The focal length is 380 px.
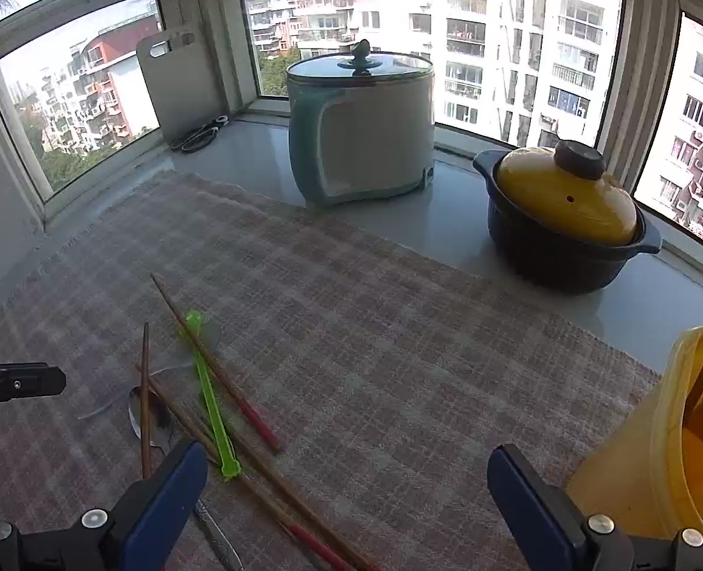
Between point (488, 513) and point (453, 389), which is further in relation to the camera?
point (453, 389)

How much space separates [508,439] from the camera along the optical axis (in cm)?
22.4

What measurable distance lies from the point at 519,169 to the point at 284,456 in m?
0.30

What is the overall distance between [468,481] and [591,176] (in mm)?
268

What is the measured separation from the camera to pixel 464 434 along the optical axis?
23.0 cm

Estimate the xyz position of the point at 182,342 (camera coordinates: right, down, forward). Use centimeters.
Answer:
(-14.7, 4.6, 29.9)

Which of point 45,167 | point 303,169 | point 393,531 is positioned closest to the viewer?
point 393,531

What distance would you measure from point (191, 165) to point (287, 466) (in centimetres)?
51.7

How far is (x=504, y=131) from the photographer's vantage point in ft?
1.56

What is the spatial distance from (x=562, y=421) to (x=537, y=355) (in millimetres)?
59

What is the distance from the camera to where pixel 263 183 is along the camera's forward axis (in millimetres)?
482

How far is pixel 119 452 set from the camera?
228 millimetres

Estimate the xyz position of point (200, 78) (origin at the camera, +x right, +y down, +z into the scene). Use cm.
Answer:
(-28.7, -41.8, 61.4)

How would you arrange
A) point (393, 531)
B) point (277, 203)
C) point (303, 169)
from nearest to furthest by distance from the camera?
point (393, 531) → point (303, 169) → point (277, 203)

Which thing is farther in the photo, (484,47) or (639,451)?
(484,47)

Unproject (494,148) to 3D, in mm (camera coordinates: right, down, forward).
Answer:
(201, -201, 483)

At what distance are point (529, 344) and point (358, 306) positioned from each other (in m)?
0.15

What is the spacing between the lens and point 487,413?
0.784 ft

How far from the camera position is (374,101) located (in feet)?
1.11

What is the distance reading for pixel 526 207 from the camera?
0.933 ft

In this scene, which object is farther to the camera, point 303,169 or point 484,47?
point 484,47

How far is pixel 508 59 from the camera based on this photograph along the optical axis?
400mm
